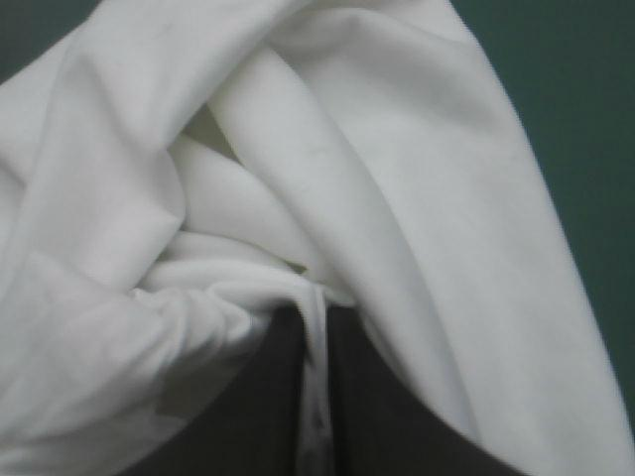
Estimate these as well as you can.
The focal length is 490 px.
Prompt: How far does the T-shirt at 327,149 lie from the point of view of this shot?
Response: 12.0 cm

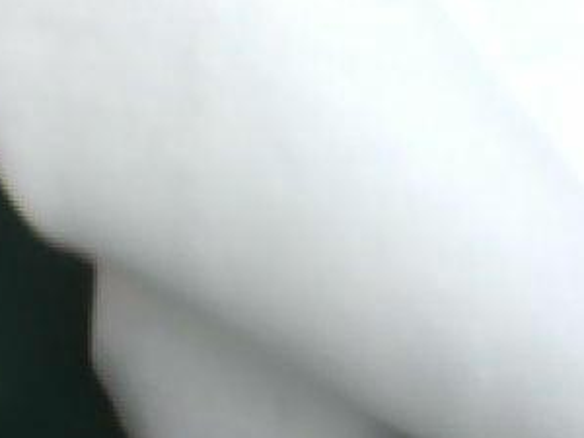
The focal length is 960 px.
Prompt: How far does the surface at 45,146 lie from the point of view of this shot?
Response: 9.9 cm

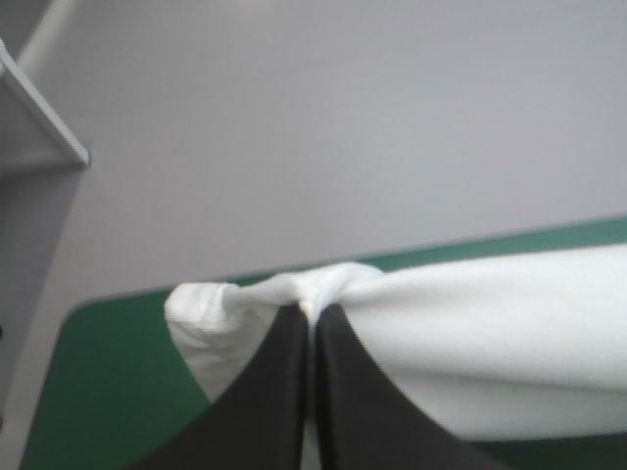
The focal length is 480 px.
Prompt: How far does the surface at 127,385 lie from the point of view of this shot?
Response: 48.8 cm

